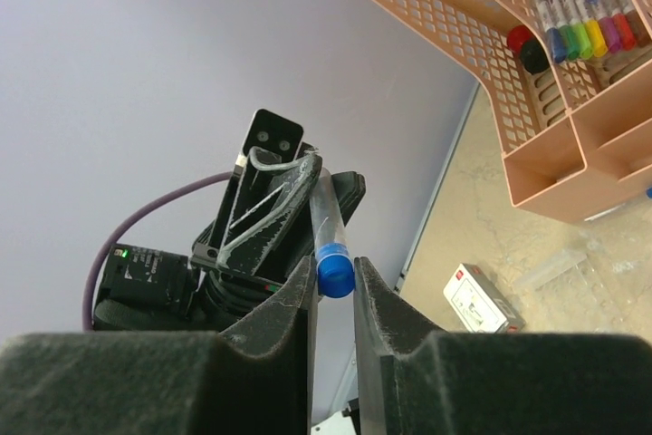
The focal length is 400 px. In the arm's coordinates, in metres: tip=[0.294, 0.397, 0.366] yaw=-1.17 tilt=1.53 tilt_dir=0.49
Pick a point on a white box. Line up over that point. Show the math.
White box: pixel (482, 299)
Where the gripper would land: right of the picture
Offset right in the picture: about -0.215 m
Offset up in the picture: about 0.119 m
Picture right, in the arm's axes = (cos(yaw), sin(yaw)) = (cos(-1.17), sin(-1.17)) = (0.390, -0.921)
Picture up, in the arm's axes = (-sin(yaw), cos(yaw)) = (0.921, 0.390)
Move = offset right * picture right + offset up * picture up = -0.215 * (0.390, -0.921) + 0.119 * (0.921, 0.390) = (0.026, 0.244) m
Goal = tip + move = (0.294, 0.397) + (0.026, 0.244) = (0.320, 0.641) m
Length of the move = sqrt(0.026^2 + 0.244^2) = 0.245 m
Already lined up (within 0.02 m)? 0.245 >= 0.02, so no
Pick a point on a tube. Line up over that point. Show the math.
Tube: pixel (329, 222)
Where the gripper would land: right of the picture
Offset right in the picture: about 0.001 m
Offset up in the picture: about 0.017 m
Picture right, in the arm's axes = (cos(yaw), sin(yaw)) = (cos(-1.17), sin(-1.17)) = (0.390, -0.921)
Picture up, in the arm's axes = (-sin(yaw), cos(yaw)) = (0.921, 0.390)
Move = offset right * picture right + offset up * picture up = 0.001 * (0.390, -0.921) + 0.017 * (0.921, 0.390) = (0.016, 0.006) m
Goal = tip + move = (0.294, 0.397) + (0.016, 0.006) = (0.310, 0.403) m
Length of the move = sqrt(0.016^2 + 0.006^2) = 0.017 m
Already lined up (within 0.02 m)? 0.017 < 0.02, so yes
